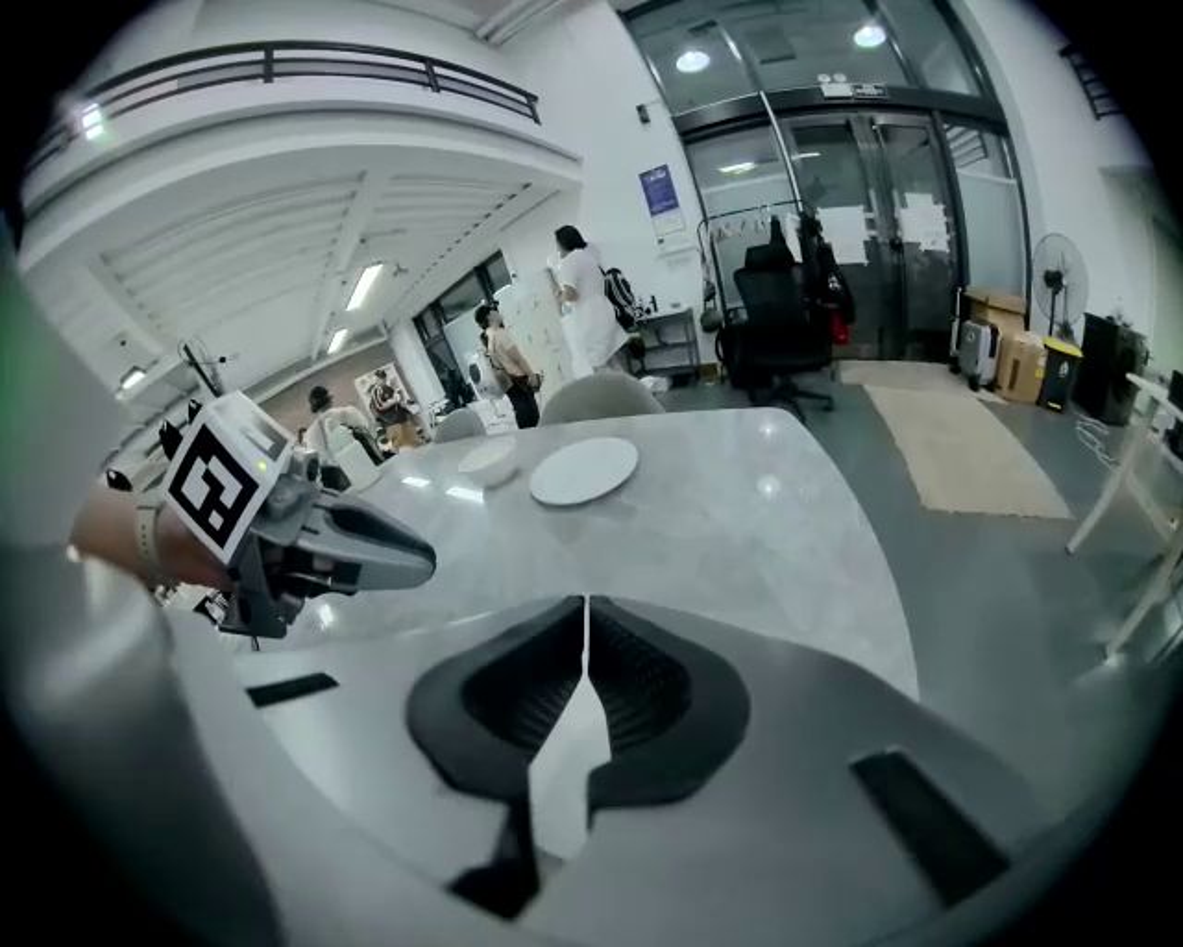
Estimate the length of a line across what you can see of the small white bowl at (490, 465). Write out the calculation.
Actual span ≈ 8.6 cm
Edge pixels: (468, 478), (515, 449)
Span in pixels = √((515 − 468)² + (478 − 449)²) = 55 px
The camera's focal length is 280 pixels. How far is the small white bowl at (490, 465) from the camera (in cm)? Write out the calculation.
Distance = focal length × actual span / span in pixels = 280 × 8.6 / 55 = 43.8 cm
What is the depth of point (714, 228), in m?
1.980
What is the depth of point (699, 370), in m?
2.742
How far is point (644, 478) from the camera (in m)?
0.341
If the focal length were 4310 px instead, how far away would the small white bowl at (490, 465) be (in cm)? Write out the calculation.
Distance = focal length × actual span / span in pixels = 4310 × 8.6 / 55 = 673.9 cm
